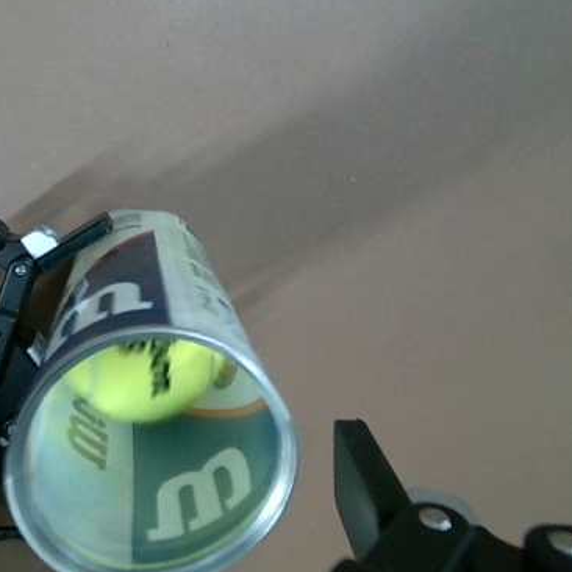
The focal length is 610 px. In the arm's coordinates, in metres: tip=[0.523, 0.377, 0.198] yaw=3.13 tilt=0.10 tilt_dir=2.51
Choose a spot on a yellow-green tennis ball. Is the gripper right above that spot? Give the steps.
Yellow-green tennis ball: at (139, 380)
Where the gripper would land: (153, 351)
Offset right in the picture ≈ -0.006 m
Offset up in the picture ≈ -0.010 m
Picture right, in the arm's axes = (cos(yaw), sin(yaw)) = (cos(3.13), sin(3.13)) = (-1.000, 0.012)
Picture up, in the arm's axes = (-sin(yaw), cos(yaw)) = (-0.012, -1.000)
Move = offset right * picture right + offset up * picture up = -0.006 * (-1.000, 0.012) + (-0.010) * (-0.012, -1.000) = (0.006, 0.010) m
Target = tip + move = (0.523, 0.377) + (0.006, 0.010) = (0.529, 0.387) m
Length of the move = sqrt(0.006^2 + 0.010^2) = 0.012 m
Lined up (within 0.02 m)? 0.012 < 0.02, so yes
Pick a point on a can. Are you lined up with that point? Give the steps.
Can: at (171, 499)
Where the gripper would land: (153, 351)
Offset right in the picture ≈ 0.003 m
Offset up in the picture ≈ -0.038 m
Picture right, in the arm's axes = (cos(yaw), sin(yaw)) = (cos(3.13), sin(3.13)) = (-1.000, 0.012)
Picture up, in the arm's axes = (-sin(yaw), cos(yaw)) = (-0.012, -1.000)
Move = offset right * picture right + offset up * picture up = 0.003 * (-1.000, 0.012) + (-0.038) * (-0.012, -1.000) = (-0.003, 0.038) m
Target = tip + move = (0.523, 0.377) + (-0.003, 0.038) = (0.520, 0.415) m
Length of the move = sqrt((-0.003)^2 + 0.038^2) = 0.038 m
Lined up (within 0.02 m)? 0.038 >= 0.02, so no
